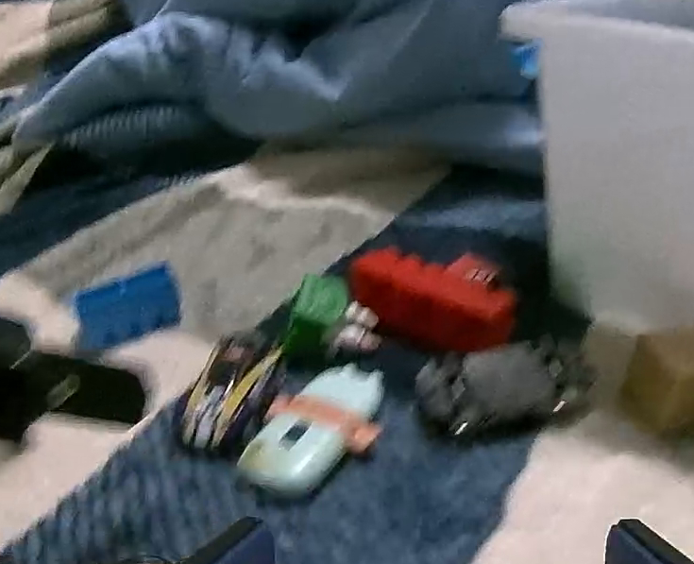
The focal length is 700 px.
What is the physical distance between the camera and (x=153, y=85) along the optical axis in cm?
50.2

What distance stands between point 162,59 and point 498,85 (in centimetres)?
24.6

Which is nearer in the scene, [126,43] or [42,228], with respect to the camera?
[42,228]

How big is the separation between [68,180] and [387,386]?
1.130ft

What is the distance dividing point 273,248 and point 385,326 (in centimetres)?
10.1

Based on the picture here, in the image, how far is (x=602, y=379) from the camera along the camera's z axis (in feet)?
0.88

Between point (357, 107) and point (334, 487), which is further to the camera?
point (357, 107)

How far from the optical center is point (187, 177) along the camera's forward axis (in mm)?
503

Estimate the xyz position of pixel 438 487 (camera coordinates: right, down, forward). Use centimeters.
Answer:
(2.9, 6.7, 22.3)

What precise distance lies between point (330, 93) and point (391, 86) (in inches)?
1.57

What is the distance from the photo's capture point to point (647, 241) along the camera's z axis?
0.889 feet

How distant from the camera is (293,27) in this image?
0.48 meters

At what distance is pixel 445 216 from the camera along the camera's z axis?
40.4 cm

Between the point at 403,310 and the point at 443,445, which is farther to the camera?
the point at 403,310

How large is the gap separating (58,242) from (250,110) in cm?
15.6

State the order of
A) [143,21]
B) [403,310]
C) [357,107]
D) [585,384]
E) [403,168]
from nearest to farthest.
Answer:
[585,384], [403,310], [357,107], [403,168], [143,21]

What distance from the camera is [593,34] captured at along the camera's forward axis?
0.24m

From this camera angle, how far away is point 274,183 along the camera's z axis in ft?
1.51

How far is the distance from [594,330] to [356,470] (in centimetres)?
13.5

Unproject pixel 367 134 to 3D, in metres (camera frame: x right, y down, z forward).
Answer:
(0.012, -0.095, 0.450)

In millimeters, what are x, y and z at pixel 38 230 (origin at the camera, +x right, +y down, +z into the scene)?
(-205, -38, 436)

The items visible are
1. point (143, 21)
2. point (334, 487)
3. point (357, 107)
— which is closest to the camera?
point (334, 487)

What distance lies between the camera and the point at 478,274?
309 millimetres
